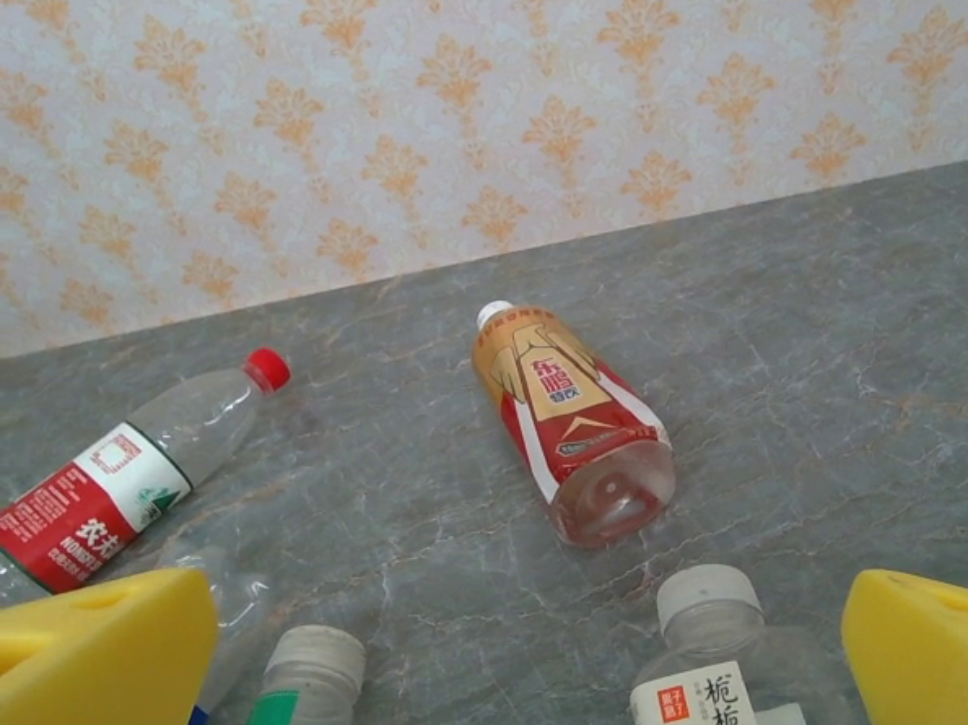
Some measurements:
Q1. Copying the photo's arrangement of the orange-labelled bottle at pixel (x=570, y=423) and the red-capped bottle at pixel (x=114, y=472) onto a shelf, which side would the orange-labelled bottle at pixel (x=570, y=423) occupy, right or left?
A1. right

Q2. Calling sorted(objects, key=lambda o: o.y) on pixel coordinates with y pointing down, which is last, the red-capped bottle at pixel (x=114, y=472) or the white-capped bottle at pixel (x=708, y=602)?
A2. the white-capped bottle

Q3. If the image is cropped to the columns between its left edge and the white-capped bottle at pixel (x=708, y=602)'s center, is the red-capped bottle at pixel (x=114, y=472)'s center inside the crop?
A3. yes

